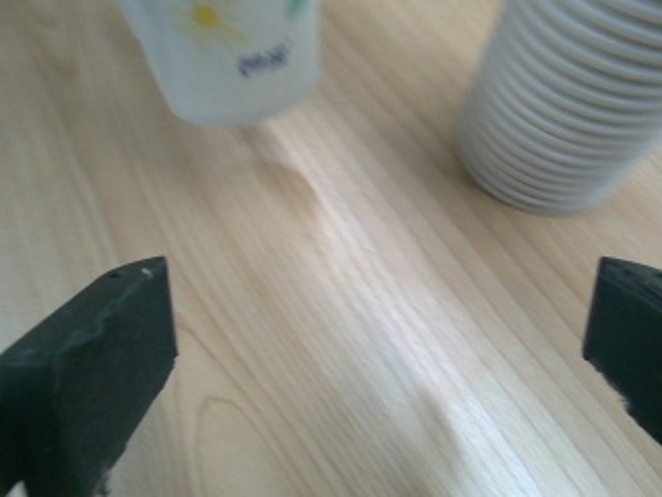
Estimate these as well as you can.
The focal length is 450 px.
Input: I'd like the distance from the camera to the spot at pixel 398,137. Use centimeters. A rough figure will do. Say it as you would aloud.
Output: twenty centimetres
Input: From the camera, how far is the spot at pixel 607,284 in centimeters? A rough figure will do. Say it as you would aloud.
Output: nine centimetres
Input: Camera-to-spot at pixel 19,224 range in centimeters? A rough figure will do. Say it as you would aloud.
Output: eighteen centimetres
Input: distance from camera to the spot at pixel 298,334 in centimeters? A rough figure will do. Say it as you would aloud.
Output: sixteen centimetres
Input: Please tell me the depth of the spot at pixel 44,135 as seen from the camera. Use centimeters. A rough figure will do. Say it as you would aloud.
Output: twenty centimetres
